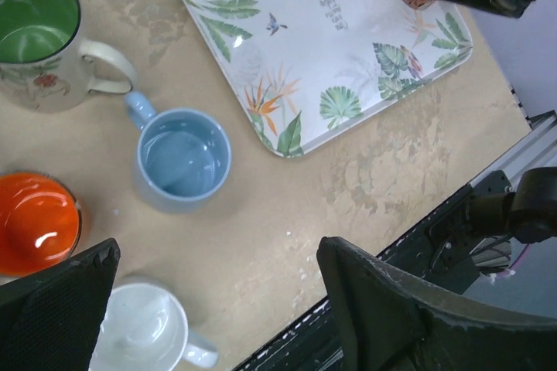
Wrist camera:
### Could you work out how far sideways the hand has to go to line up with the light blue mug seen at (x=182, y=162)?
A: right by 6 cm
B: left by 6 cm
B

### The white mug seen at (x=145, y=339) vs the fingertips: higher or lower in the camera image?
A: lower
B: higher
A

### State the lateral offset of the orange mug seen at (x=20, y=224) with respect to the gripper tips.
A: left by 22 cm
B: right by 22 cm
A

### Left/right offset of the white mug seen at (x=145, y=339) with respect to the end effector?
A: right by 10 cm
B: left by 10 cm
B

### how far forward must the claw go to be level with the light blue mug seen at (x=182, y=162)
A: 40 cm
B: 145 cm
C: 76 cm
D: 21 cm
D

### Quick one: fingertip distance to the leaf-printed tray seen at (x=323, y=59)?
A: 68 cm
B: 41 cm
B

